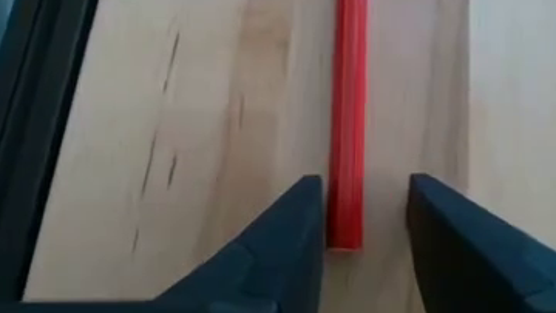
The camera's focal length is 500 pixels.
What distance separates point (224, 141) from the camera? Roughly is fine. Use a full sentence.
Point (224, 141) appears at a camera distance of 112 millimeters.
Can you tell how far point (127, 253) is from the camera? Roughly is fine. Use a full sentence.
The estimated depth of point (127, 253) from the camera is 110 millimeters.
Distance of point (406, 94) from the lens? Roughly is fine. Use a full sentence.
The distance from the camera to point (406, 94) is 109 millimeters.
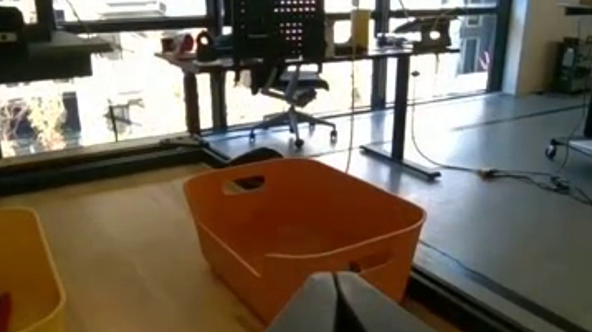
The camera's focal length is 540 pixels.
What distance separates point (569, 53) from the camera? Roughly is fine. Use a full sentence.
Point (569, 53) appears at a camera distance of 5473 millimeters.
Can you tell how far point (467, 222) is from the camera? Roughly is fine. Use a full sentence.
The estimated depth of point (467, 222) from the camera is 2627 millimeters.
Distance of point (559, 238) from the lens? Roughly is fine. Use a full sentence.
The distance from the camera to point (559, 238) is 2442 millimeters.
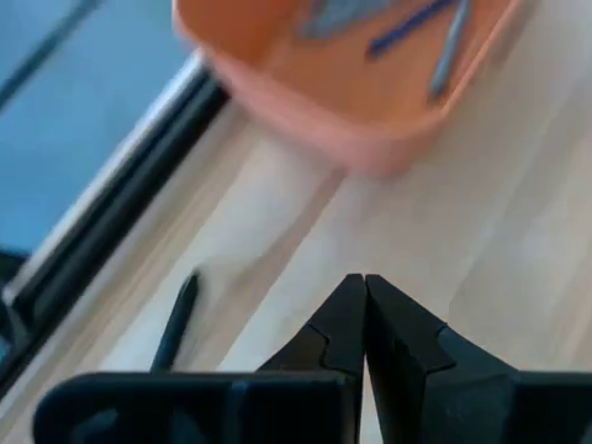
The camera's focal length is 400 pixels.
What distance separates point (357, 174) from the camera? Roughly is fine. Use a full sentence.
Point (357, 174) appears at a camera distance of 243 millimeters.
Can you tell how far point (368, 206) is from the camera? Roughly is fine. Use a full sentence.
The estimated depth of point (368, 206) from the camera is 235 millimeters.
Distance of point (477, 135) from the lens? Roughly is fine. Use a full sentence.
The distance from the camera to point (477, 135) is 236 millimeters.
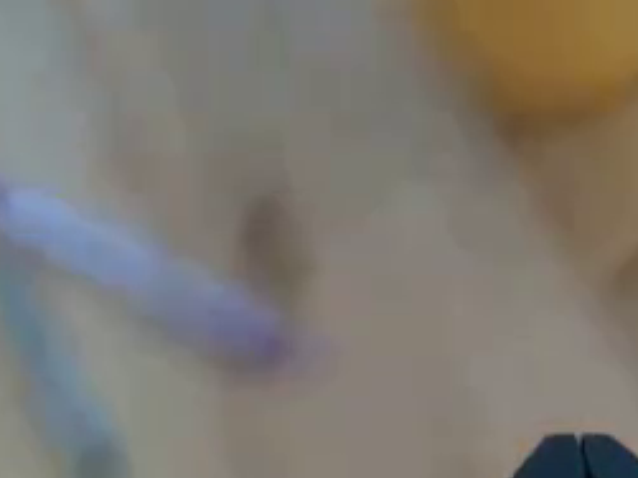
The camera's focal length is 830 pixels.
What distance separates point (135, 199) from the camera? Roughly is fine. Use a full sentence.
Point (135, 199) appears at a camera distance of 269 millimeters.
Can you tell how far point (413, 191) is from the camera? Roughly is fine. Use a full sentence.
The estimated depth of point (413, 191) from the camera is 225 millimeters.
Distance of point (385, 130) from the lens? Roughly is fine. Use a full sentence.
The distance from the camera to point (385, 130) is 237 millimeters.
